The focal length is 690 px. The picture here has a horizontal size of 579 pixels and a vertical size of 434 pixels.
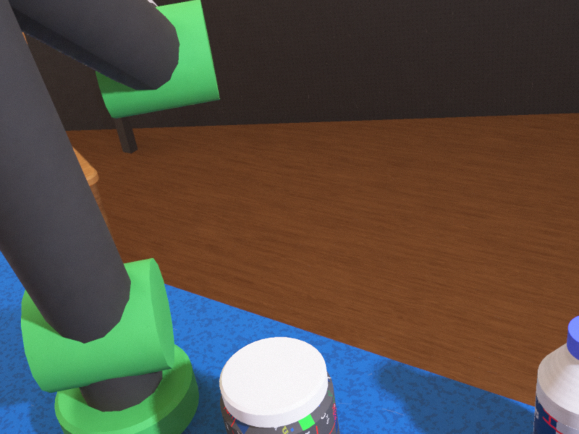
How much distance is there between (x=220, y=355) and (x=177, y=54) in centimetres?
26.4

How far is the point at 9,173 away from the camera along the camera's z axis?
358 mm

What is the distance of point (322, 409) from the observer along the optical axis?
0.443 metres

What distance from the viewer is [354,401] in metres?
0.548

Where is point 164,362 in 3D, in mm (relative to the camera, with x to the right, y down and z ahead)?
(-91, 105, 499)

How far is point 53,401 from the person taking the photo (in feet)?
1.948

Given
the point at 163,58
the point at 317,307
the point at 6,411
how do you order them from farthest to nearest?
the point at 317,307 → the point at 6,411 → the point at 163,58

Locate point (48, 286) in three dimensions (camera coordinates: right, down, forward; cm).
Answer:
(-15.0, 4.3, 42.9)

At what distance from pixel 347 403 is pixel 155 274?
0.600ft

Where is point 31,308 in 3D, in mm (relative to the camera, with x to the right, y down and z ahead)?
(-183, 65, 487)

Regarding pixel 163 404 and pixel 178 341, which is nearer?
pixel 163 404

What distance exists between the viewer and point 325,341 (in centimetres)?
61.3

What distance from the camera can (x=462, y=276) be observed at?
2.061m

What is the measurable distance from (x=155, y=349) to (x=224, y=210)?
2.113 meters

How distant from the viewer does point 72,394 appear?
21.56 inches

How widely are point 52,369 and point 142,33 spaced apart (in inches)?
9.59

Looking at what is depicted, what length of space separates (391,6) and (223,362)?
248.2cm

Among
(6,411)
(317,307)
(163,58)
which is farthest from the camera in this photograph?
(317,307)

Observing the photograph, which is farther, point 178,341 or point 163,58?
point 178,341

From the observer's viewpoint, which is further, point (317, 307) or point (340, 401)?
point (317, 307)

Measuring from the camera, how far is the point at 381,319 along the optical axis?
1.945 meters

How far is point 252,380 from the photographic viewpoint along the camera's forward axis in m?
0.448

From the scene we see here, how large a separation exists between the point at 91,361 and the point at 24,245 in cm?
12.3
